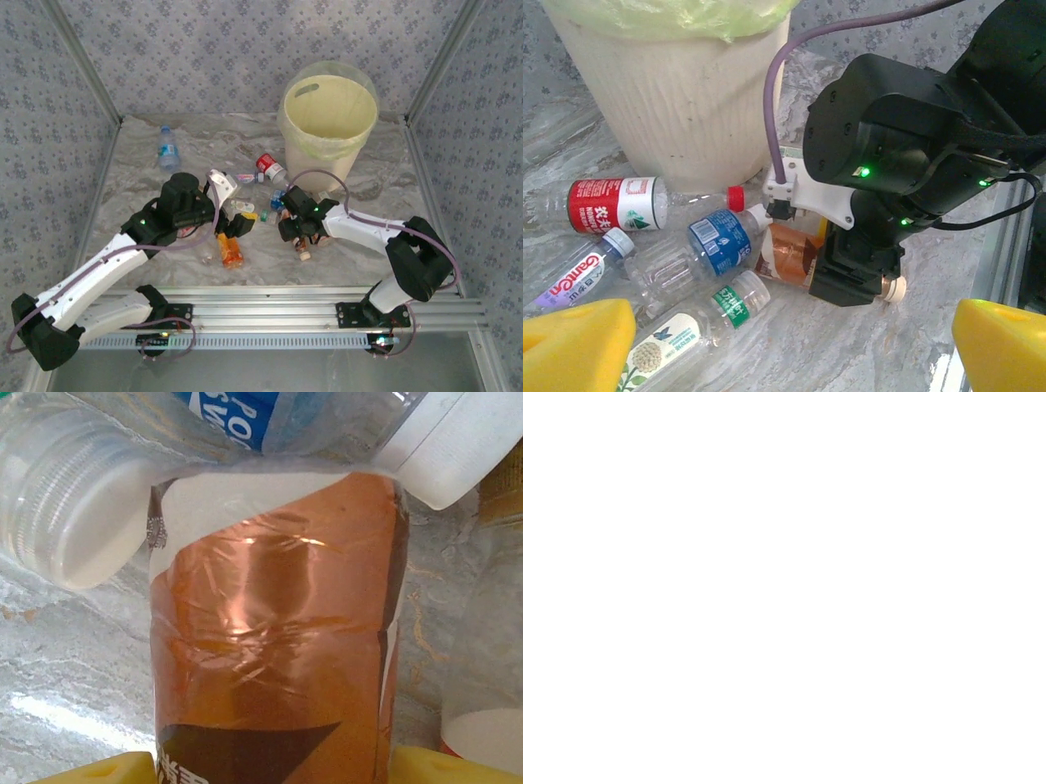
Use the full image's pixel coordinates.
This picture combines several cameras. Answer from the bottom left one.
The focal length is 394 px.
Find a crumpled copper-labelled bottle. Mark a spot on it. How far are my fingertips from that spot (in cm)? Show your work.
Where the fingertips would meet: at (273, 768), depth ≈ 9.3 cm
Crumpled copper-labelled bottle: at (273, 680), depth ≈ 6.6 cm
Forward = object depth - fingertip depth = 6.6 - 9.3 = -2.7 cm
Right of the fingertips ≈ 0.0 cm
Down from the fingertips ≈ -2.5 cm
Straight-line distance = sqrt(forward^2 + right^2 + down^2) = sqrt((-2.7)^2 + 0.0^2 + (-2.5)^2) = 3.7 cm
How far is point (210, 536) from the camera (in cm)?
6.3
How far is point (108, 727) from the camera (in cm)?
13.1
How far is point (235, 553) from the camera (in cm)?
6.3
